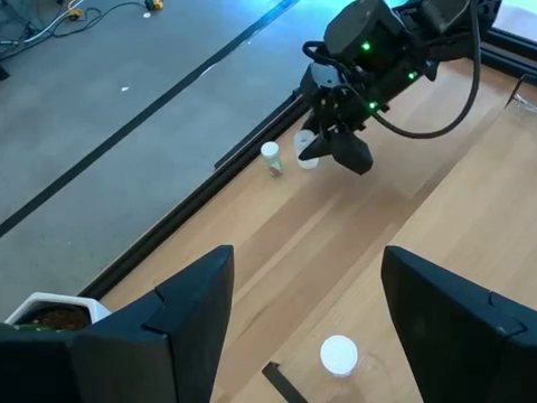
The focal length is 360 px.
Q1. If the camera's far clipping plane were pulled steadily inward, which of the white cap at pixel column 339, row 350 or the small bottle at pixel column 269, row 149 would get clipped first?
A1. the small bottle

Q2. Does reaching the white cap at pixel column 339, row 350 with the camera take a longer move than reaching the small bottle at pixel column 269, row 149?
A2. no

